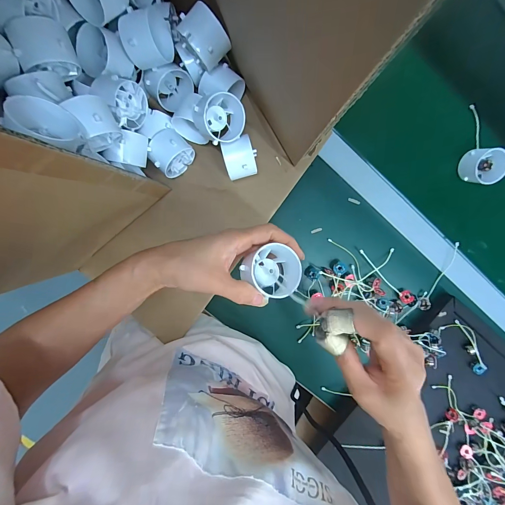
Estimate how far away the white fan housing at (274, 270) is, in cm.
26.5
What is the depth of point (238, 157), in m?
0.323
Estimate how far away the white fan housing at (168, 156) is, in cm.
34.6
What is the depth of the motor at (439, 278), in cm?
44.1
